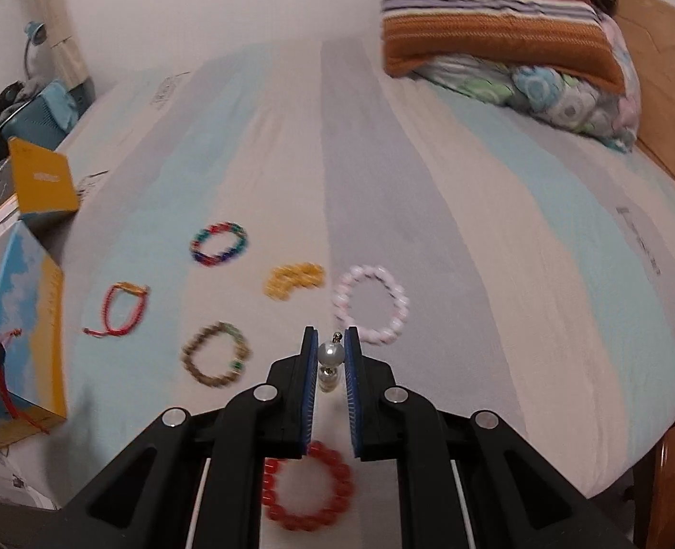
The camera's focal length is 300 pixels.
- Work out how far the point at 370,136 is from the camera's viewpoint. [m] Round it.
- 0.45 meters
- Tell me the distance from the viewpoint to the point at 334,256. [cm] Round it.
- 30 centimeters
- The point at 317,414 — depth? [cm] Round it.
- 21 centimeters
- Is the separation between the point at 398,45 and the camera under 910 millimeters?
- yep
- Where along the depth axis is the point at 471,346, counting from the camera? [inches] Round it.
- 9 inches
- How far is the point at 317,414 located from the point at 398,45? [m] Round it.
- 0.81 meters
